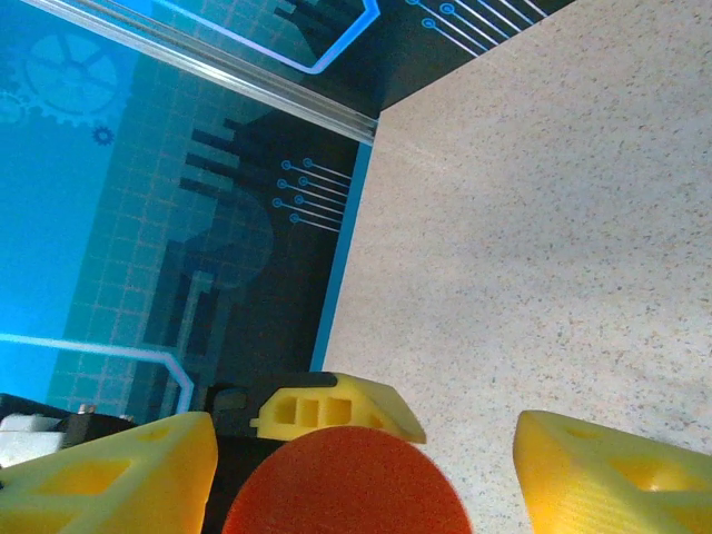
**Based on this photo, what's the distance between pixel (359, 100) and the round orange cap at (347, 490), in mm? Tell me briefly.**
Best guess: 795 mm.

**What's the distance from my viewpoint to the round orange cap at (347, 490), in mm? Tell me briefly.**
I'd estimate 86 mm.

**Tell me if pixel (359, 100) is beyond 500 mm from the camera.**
yep

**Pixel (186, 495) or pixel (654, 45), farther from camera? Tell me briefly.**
I think pixel (654, 45).

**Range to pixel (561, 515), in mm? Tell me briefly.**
Somewhere near 74 mm.

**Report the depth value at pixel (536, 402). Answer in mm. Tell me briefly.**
That's 384 mm.

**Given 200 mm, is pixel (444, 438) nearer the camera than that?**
nope

